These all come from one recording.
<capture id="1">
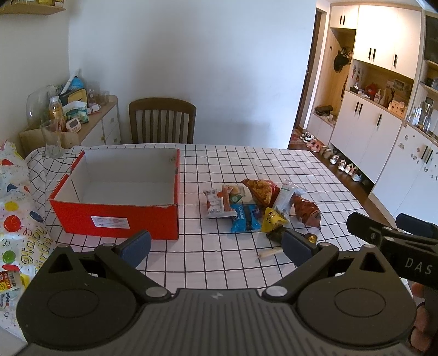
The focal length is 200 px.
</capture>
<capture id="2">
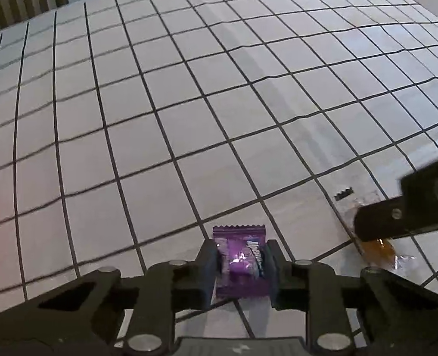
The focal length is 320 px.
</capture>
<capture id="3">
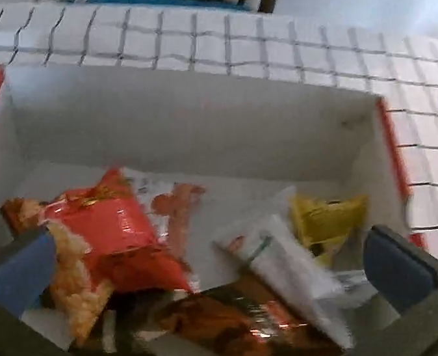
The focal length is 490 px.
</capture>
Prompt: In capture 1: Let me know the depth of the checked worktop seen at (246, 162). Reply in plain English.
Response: Maybe 69cm.

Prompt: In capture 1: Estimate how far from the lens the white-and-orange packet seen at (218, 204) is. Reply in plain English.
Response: The white-and-orange packet seen at (218, 204) sits about 46cm away.

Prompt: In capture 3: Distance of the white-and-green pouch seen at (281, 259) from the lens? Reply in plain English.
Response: Somewhere near 31cm.

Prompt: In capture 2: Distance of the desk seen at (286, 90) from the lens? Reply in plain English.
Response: Around 23cm.

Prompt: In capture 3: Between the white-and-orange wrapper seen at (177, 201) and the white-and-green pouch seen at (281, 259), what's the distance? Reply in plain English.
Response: I get 8cm.

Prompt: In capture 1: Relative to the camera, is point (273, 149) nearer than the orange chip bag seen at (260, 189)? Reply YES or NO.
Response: NO

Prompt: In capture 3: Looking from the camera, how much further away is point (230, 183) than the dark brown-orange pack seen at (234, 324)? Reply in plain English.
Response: Estimated 12cm.

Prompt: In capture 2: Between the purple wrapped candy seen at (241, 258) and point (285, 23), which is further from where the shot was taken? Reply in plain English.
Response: Point (285, 23) is farther.

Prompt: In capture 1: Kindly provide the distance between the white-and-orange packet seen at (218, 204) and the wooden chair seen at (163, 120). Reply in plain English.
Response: Best guess: 95cm.

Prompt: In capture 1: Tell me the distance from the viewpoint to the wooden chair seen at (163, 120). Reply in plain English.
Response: It's 123cm away.

